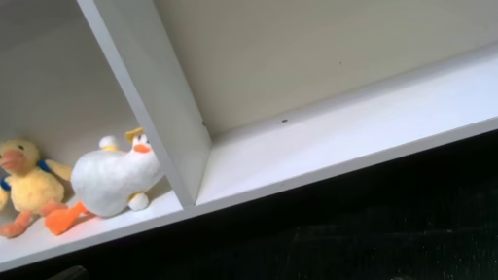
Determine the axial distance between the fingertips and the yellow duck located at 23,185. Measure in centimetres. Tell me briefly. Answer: 28.9 cm.
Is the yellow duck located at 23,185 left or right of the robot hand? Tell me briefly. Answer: That's left.
